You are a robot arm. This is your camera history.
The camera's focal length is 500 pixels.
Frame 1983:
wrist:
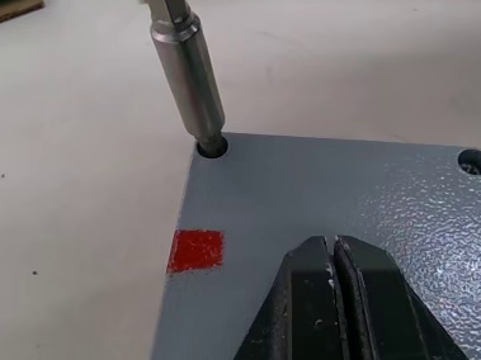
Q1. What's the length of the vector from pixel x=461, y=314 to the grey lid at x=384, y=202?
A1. 0.028 metres

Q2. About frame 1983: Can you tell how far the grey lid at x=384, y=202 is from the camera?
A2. 0.106 metres

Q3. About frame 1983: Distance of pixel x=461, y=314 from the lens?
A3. 0.090 metres

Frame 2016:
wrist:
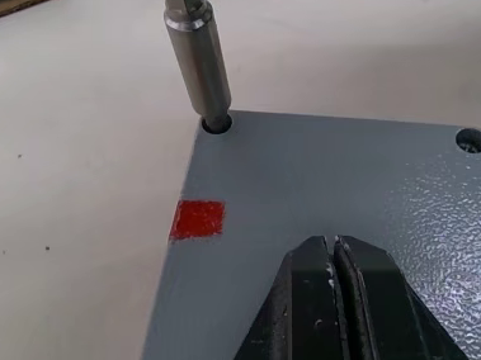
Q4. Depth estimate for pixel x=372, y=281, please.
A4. 0.077 metres

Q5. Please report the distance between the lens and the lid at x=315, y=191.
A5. 0.111 metres

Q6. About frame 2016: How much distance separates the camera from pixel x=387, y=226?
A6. 0.102 metres

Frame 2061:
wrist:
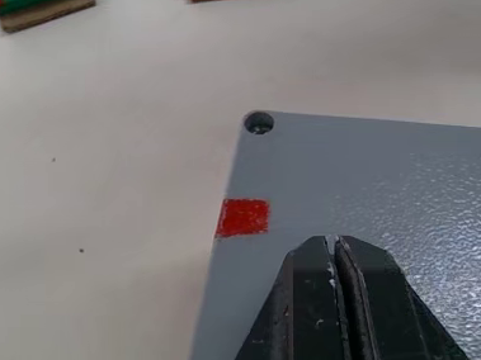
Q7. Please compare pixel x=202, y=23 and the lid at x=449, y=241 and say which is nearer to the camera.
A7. the lid at x=449, y=241

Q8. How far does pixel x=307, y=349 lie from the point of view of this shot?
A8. 0.063 metres

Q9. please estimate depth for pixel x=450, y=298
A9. 0.093 metres

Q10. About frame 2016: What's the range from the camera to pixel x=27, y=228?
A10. 0.176 metres

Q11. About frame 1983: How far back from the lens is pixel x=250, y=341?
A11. 0.071 metres

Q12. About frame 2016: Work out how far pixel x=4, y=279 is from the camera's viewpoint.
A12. 0.165 metres

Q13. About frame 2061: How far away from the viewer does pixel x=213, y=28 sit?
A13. 0.237 metres

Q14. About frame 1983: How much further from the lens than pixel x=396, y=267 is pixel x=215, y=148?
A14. 0.032 metres

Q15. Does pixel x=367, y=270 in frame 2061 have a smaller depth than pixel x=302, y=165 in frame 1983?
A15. yes

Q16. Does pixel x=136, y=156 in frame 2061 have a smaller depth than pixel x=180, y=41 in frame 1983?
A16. no

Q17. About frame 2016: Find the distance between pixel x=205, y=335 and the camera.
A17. 0.095 metres

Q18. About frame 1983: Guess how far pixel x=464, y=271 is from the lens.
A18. 0.096 metres

